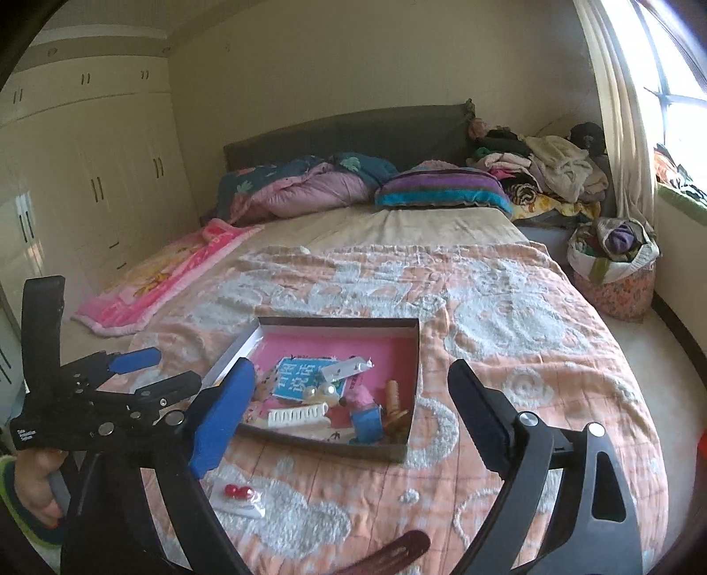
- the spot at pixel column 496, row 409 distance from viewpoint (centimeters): 7.7
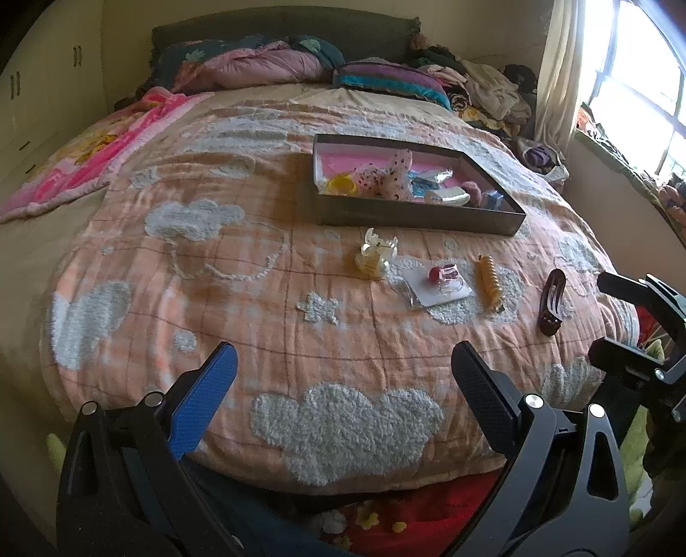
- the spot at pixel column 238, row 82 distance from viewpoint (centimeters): 98.3
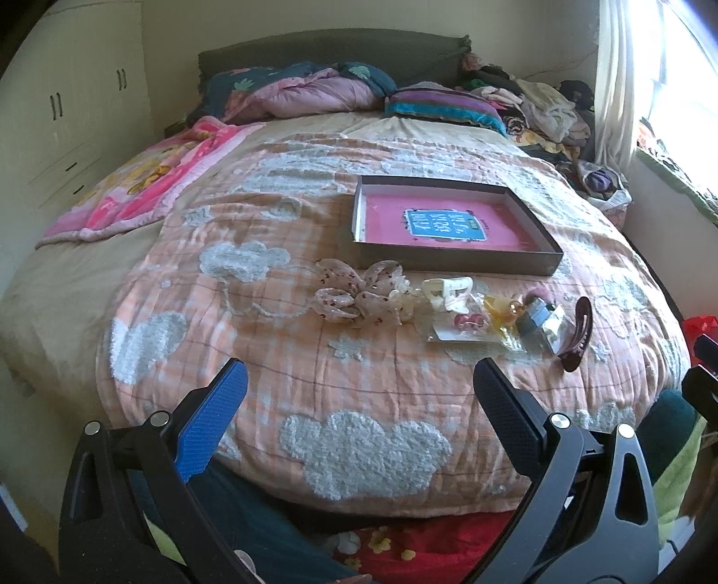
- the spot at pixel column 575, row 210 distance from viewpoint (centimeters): 50.9
